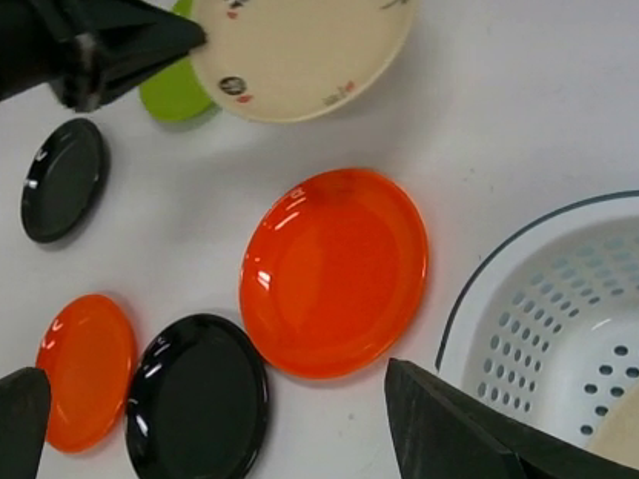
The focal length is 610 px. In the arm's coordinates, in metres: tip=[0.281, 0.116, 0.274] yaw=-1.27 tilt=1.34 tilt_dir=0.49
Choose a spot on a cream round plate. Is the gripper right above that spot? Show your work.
Cream round plate: at (304, 11)
Going straight down, the gripper lands at: (520, 472)
Error right in the image ≈ -0.050 m
Error up in the image ≈ 0.284 m
Image right, in the arm's axes = (cos(yaw), sin(yaw)) = (cos(-1.27), sin(-1.27)) = (0.296, -0.955)
Image up, in the arm's axes = (-sin(yaw), cos(yaw)) = (0.955, 0.296)
Move = error right × image right + error up × image up = -0.050 × (0.296, -0.955) + 0.284 × (0.955, 0.296) = (0.256, 0.132) m
New position = tip + move = (0.281, 0.116) + (0.256, 0.132) = (0.537, 0.248) m
Distance to move = √(0.256² + 0.132²) = 0.288 m
Lined up (within 0.02 m)? 0.288 ≥ 0.02, so no
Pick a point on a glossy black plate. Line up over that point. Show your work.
Glossy black plate: at (198, 390)
Going straight down, the gripper lands at: (520, 472)
Error right in the image ≈ -0.224 m
Error up in the image ≈ 0.082 m
Image right, in the arm's axes = (cos(yaw), sin(yaw)) = (cos(-1.27), sin(-1.27)) = (0.296, -0.955)
Image up, in the arm's axes = (-sin(yaw), cos(yaw)) = (0.955, 0.296)
Move = error right × image right + error up × image up = -0.224 × (0.296, -0.955) + 0.082 × (0.955, 0.296) = (0.012, 0.238) m
New position = tip + move = (0.281, 0.116) + (0.012, 0.238) = (0.293, 0.354) m
Distance to move = √(0.012² + 0.238²) = 0.238 m
Lined up already (within 0.02 m)? 0.238 ≥ 0.02, so no
